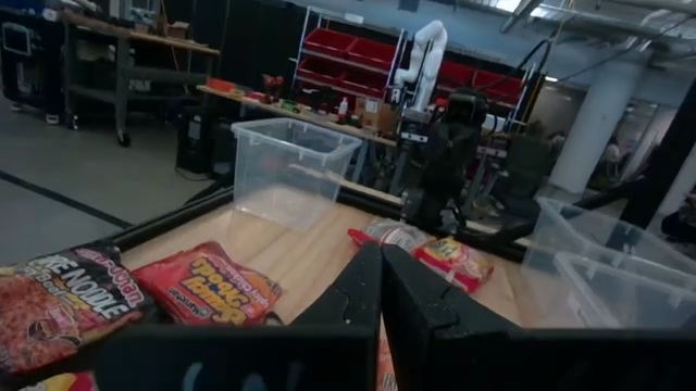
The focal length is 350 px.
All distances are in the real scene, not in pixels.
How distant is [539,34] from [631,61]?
110.5cm

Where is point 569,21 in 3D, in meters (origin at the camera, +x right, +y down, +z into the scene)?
(2.604, -2.114, 4.141)

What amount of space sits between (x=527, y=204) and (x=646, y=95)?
2565 millimetres

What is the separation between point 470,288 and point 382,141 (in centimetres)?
234.5

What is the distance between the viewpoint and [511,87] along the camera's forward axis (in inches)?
157.46

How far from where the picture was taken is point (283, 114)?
294.0 centimetres

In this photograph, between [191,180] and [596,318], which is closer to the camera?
[596,318]

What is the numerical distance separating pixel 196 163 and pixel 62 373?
3.045 metres

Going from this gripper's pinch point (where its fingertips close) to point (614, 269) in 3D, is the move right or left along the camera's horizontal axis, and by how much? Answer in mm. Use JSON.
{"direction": "right", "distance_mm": 292}

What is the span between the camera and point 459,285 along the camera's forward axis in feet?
1.902

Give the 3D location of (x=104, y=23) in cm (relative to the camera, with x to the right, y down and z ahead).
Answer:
(-218.1, -156.2, 309.7)

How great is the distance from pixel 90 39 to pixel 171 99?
0.864 meters

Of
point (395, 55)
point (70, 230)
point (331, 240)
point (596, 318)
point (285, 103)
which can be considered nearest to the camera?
point (596, 318)

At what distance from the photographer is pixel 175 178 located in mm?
2865

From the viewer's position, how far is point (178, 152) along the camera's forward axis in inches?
122.02

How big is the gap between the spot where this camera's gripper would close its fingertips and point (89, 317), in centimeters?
30.6

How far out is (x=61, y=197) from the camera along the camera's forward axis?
214.4 centimetres

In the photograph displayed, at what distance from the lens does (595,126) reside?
440.3 centimetres

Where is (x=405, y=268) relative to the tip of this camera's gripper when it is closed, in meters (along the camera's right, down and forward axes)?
(0.003, -0.002, -0.025)

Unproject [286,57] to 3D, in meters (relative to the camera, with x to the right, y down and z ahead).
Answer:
(-0.781, -1.743, 4.312)

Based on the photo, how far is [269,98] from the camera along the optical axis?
127.32 inches

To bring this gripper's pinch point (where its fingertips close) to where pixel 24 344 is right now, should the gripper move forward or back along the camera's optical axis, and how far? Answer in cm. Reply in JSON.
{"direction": "forward", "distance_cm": 15.1}

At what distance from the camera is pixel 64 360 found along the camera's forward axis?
0.273m

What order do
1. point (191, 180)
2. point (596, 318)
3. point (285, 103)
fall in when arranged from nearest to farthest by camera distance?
point (596, 318) < point (191, 180) < point (285, 103)

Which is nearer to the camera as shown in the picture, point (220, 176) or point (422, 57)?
point (422, 57)

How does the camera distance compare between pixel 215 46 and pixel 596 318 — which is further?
pixel 215 46

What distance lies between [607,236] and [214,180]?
2.909 m
